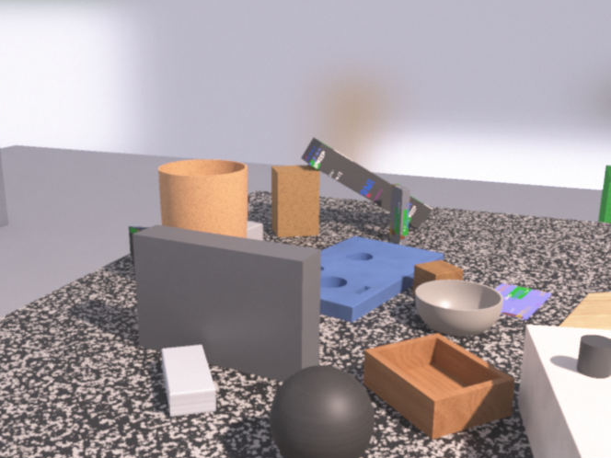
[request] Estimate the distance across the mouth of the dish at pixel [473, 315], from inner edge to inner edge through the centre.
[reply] 0.077 metres
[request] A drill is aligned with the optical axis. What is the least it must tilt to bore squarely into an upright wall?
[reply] 16 deg
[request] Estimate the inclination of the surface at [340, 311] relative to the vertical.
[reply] 0 deg
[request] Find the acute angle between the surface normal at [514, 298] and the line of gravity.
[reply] 0 deg
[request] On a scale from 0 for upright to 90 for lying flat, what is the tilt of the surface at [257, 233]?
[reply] 0 deg
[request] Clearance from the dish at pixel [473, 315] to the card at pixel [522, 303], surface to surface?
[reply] 0.016 metres
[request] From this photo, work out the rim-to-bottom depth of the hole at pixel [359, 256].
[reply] 0.010 metres
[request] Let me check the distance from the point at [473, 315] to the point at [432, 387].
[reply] 0.111 metres
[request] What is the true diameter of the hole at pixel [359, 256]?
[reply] 0.032 metres
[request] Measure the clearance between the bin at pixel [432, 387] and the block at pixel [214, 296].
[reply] 0.042 metres
